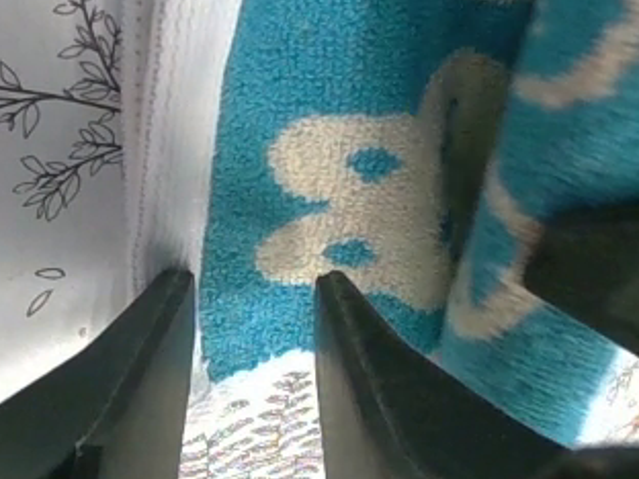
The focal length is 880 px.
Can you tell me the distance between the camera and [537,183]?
12.2 cm

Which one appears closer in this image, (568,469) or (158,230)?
(568,469)

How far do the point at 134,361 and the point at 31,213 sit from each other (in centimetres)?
3.9

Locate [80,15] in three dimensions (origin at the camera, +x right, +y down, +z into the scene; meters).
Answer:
(-0.032, -0.030, 0.115)

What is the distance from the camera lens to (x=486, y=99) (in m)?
0.147

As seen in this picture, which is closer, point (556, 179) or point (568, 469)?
point (568, 469)

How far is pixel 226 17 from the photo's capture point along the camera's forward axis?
0.390ft

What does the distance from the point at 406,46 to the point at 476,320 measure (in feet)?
0.145

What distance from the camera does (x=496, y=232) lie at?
0.131 meters

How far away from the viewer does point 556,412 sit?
0.142 metres

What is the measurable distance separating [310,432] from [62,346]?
0.254 ft

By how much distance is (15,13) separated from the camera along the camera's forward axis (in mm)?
110

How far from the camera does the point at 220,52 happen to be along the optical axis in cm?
12.2

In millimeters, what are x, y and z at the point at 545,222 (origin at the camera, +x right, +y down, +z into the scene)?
(31, -3, 124)

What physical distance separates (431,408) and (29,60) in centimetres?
6.9

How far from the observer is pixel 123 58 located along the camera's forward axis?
12.3cm

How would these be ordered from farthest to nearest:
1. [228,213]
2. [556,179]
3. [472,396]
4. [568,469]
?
[228,213] → [556,179] → [472,396] → [568,469]

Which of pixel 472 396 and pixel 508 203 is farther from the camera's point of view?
pixel 508 203

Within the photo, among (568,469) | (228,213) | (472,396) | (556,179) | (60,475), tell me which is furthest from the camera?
(228,213)

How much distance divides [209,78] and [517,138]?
0.144 ft

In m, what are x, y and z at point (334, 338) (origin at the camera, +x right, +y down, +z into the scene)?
(0.002, 0.012, 0.114)

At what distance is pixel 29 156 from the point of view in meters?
0.122

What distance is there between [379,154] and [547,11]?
0.040 m
